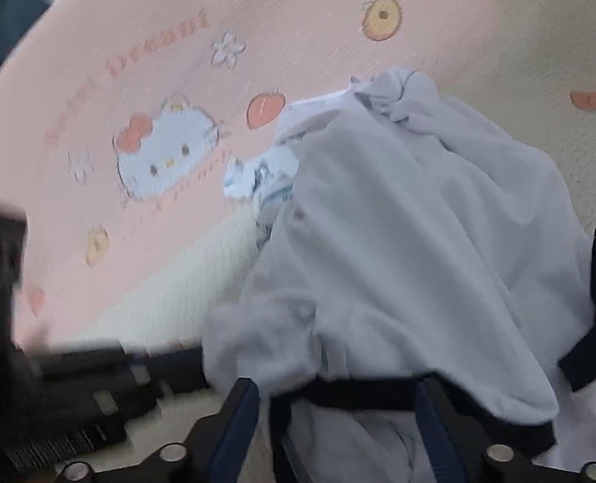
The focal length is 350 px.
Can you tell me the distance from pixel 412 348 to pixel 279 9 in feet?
1.653

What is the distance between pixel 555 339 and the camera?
0.417 feet

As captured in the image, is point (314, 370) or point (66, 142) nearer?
point (314, 370)

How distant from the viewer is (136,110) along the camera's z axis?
19.05 inches

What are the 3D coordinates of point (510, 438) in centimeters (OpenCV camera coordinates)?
(7.8, 7.1, 9.5)

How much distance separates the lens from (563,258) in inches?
5.51

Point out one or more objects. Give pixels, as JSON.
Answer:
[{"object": "shirt", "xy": [397, 241]}]

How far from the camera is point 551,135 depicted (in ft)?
0.679

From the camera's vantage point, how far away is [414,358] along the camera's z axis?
11.5cm

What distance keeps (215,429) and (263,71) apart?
1.646 feet

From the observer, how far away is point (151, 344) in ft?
0.982

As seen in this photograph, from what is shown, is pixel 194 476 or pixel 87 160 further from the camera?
pixel 87 160

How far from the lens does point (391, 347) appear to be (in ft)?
0.394

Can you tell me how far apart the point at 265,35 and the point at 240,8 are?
6.0 centimetres

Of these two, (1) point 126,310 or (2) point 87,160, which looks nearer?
(1) point 126,310

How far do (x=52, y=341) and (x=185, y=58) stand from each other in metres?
0.506

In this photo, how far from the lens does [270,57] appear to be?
469 millimetres

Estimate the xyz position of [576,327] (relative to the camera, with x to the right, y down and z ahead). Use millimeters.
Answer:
(134, 37, 124)
